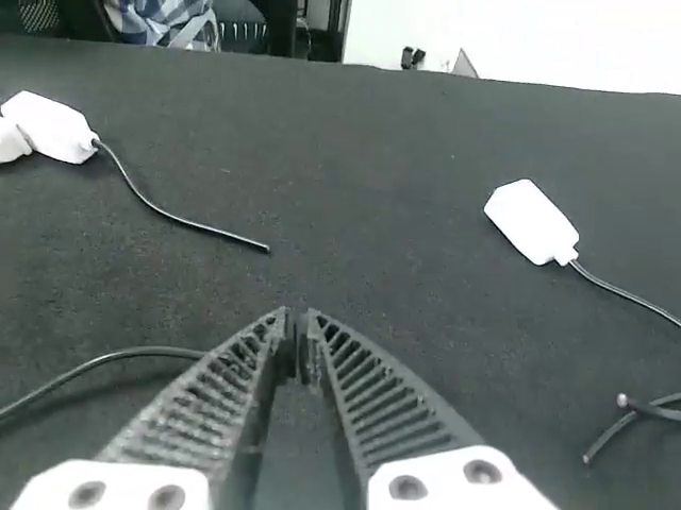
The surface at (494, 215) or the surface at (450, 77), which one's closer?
The surface at (494, 215), it seems.
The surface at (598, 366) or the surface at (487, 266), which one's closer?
The surface at (598, 366), it seems.
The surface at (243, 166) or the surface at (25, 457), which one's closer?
The surface at (25, 457), it seems.
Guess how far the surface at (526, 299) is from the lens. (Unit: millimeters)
Somewhere near 247 mm.
